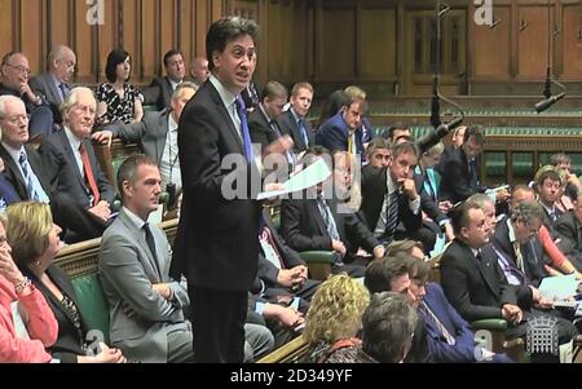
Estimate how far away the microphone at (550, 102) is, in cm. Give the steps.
Edges: (535, 111), (564, 91)
True size across the view ≈ 32.1 cm
Size in the image = sqrt((564 - 535)^2 + (111 - 91)^2) = 35 px
Focal length ≈ 1140 px
Depth = focal length * true size / size in the image = 1140 * 32.1 / 35 = 1045.5 cm
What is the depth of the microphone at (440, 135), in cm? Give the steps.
Edges: (418, 149), (460, 117)
True size across the view ≈ 36.6 cm
Size in the image = sqrt((460 - 418)^2 + (149 - 117)^2) = 53 px
Depth = focal length * true size / size in the image = 1140 * 36.6 / 53 = 787.2 cm
